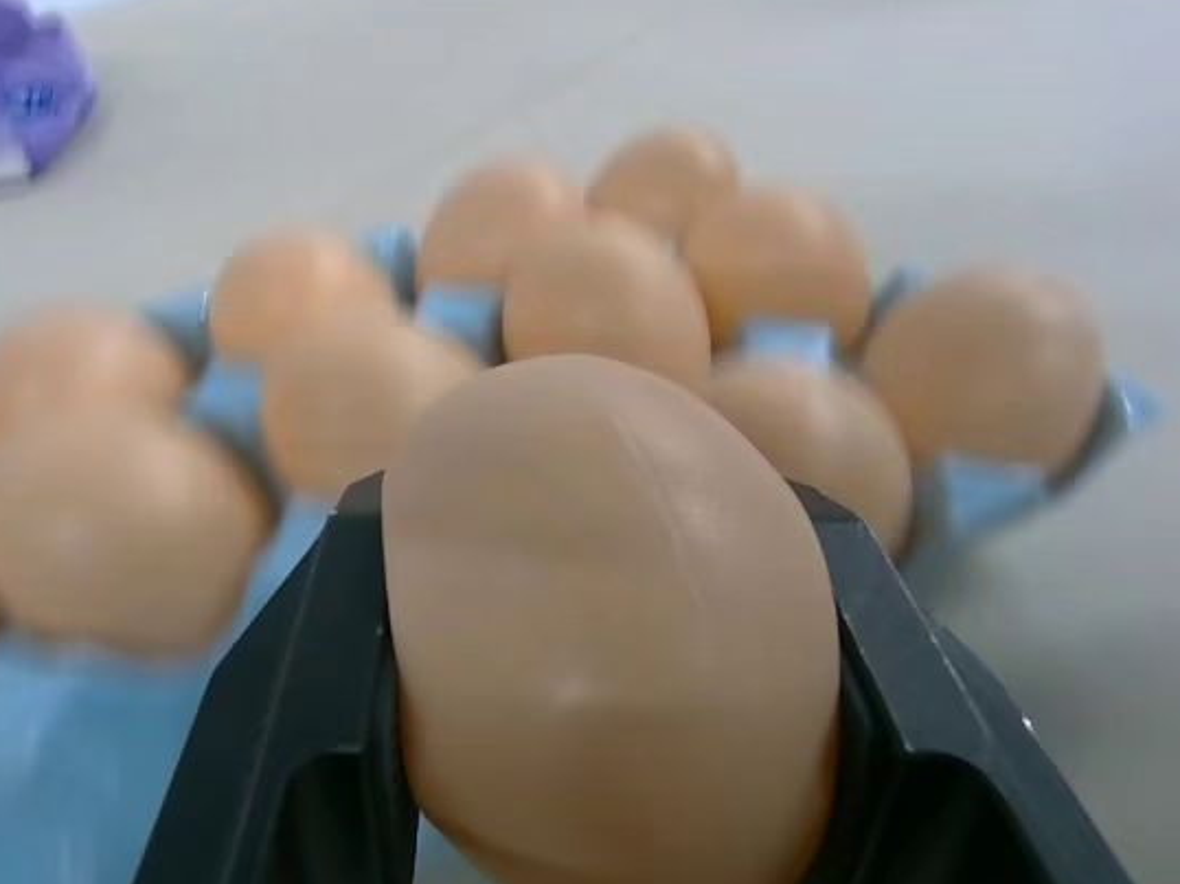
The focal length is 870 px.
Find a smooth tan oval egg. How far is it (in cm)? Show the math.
Pixel: (608, 584)
Endpoints: (402, 669), (834, 628)
Size in pixels = √((834 - 402)² + (669 - 628)²) = 434 px
True size ≈ 3.3 cm
Depth = focal length × true size / size in pixels = 870 × 3.3 / 434 = 6.6 cm
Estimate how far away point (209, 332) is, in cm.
17.9
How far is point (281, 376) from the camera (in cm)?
16.1
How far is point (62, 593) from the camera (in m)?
0.13
